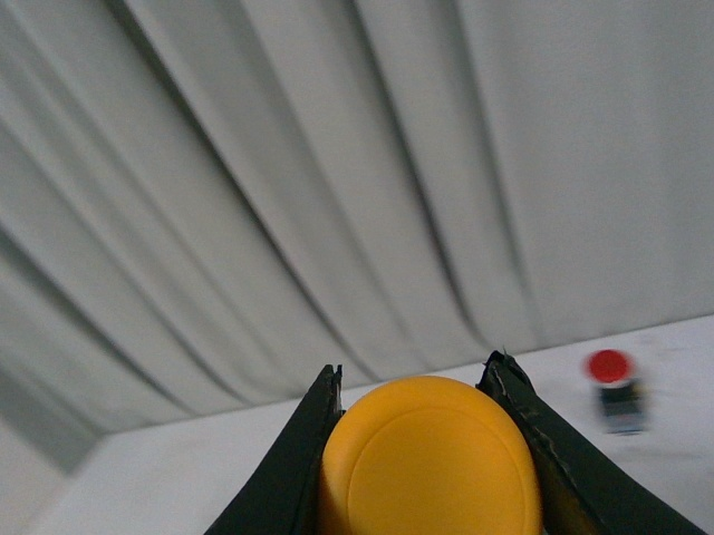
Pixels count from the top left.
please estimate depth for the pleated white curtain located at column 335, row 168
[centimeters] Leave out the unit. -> 41.0
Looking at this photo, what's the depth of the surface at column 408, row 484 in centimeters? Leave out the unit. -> 7.1
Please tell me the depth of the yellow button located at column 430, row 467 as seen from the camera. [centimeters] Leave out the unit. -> 7.1
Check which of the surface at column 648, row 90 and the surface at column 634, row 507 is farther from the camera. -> surface at column 648, row 90
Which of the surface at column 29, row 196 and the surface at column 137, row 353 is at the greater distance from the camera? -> surface at column 137, row 353
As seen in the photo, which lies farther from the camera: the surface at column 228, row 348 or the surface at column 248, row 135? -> surface at column 228, row 348
